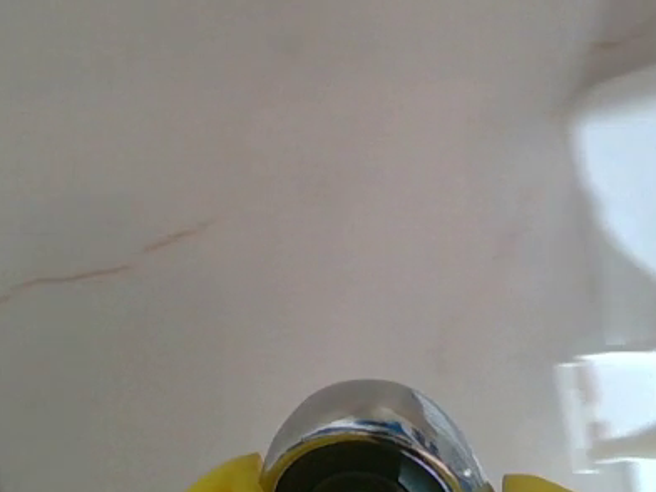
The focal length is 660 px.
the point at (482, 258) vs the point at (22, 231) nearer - the point at (22, 231)
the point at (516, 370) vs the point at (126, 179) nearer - the point at (126, 179)
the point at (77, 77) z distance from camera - 212 mm
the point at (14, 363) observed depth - 208 mm
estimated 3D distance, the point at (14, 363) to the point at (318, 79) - 136 mm
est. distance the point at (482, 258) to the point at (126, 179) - 137 mm
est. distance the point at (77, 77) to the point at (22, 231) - 50 mm
